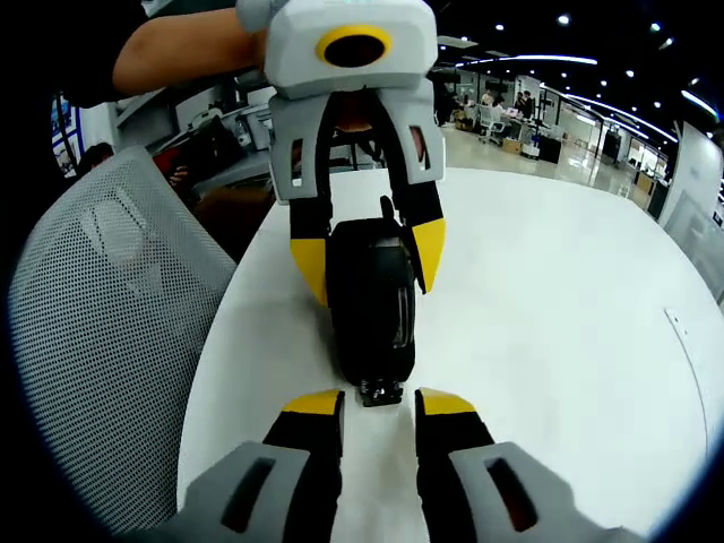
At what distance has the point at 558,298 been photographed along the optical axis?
0.187 metres

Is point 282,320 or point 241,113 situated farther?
point 241,113

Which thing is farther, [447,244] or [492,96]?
[492,96]

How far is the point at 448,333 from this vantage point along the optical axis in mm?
173

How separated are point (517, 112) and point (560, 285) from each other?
544.5 centimetres

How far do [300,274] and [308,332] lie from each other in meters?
0.071

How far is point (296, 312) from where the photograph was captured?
0.195 meters

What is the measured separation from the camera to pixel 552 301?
18.4cm

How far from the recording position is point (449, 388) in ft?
0.461

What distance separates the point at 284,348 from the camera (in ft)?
0.556

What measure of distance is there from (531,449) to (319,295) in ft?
0.568

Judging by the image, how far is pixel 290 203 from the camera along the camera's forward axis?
0.410 feet

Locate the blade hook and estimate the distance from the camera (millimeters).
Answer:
[381,393], 130 millimeters

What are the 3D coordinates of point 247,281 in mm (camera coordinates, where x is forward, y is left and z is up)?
(228, 129, -2)

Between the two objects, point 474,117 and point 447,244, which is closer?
point 447,244

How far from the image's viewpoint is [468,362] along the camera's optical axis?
153mm

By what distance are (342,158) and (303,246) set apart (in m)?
0.842

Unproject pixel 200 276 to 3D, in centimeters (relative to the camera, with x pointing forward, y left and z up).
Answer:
(21.3, 18.4, 0.3)
